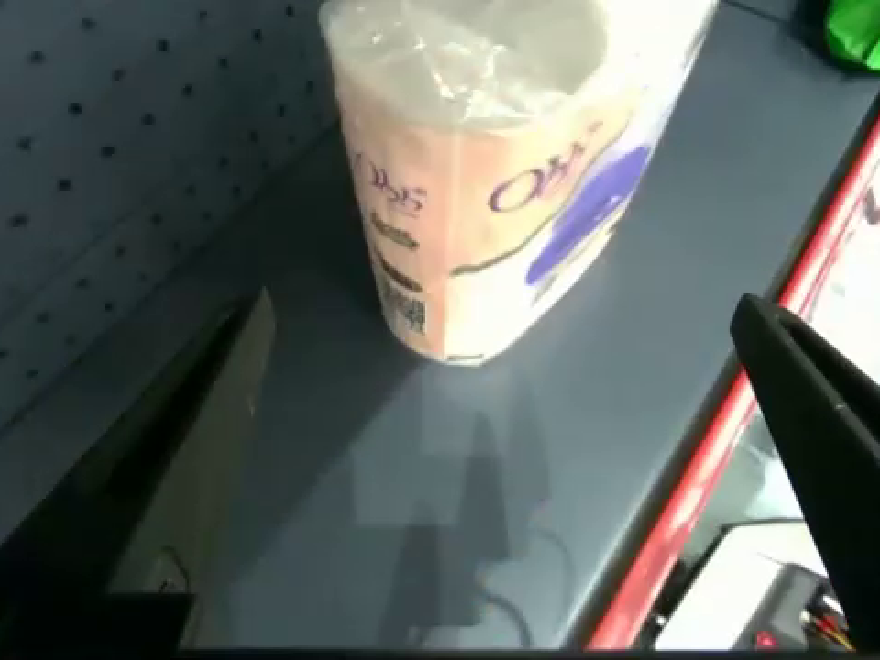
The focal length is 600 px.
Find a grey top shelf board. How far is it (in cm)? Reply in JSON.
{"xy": [450, 483], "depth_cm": 29.7}
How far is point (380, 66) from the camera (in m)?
0.154
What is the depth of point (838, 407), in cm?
9.2
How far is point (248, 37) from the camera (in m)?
0.314
